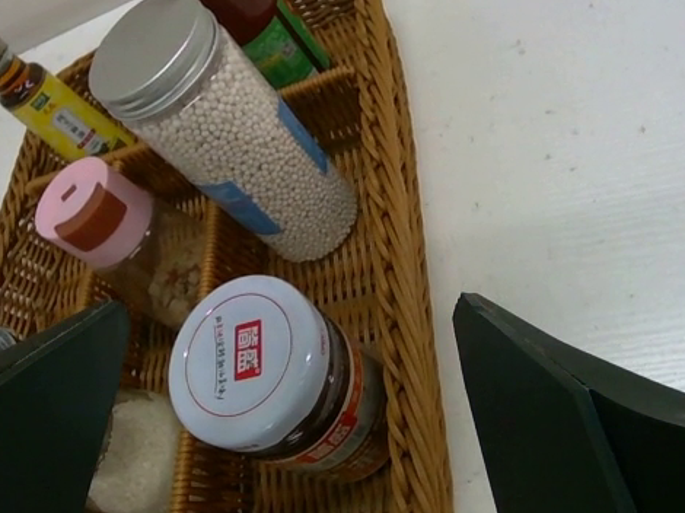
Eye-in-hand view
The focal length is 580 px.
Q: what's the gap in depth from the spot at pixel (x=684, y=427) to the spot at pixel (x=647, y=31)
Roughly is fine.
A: 25 cm more distance.
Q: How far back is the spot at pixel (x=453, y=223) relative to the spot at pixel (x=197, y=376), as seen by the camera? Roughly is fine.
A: 11 cm.
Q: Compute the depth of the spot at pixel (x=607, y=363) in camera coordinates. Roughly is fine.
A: 10 cm from the camera.
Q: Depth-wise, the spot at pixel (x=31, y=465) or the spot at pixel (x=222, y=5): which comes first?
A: The spot at pixel (x=31, y=465), it seems.
